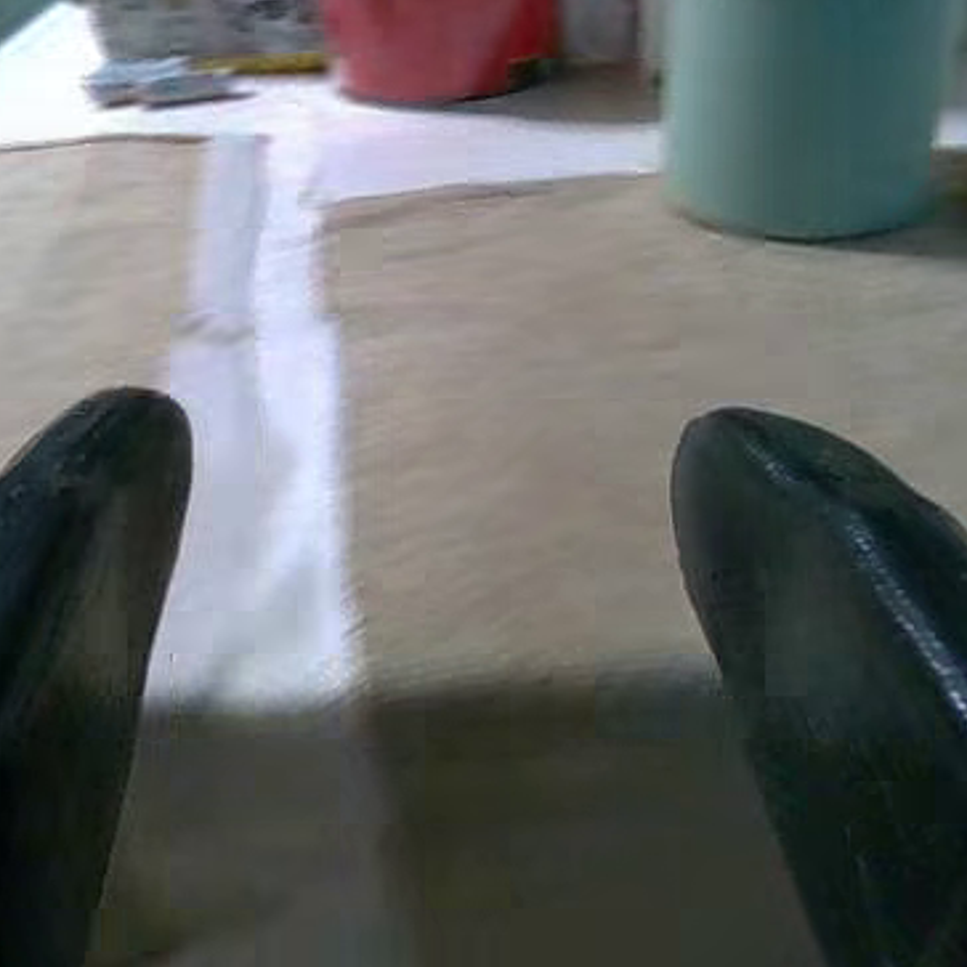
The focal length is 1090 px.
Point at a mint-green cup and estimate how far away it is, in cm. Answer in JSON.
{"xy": [792, 158], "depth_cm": 28.2}
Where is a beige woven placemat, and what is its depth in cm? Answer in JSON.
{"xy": [537, 336], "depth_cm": 25.8}
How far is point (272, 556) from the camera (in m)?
0.193
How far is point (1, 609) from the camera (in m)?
0.065
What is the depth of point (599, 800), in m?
0.172
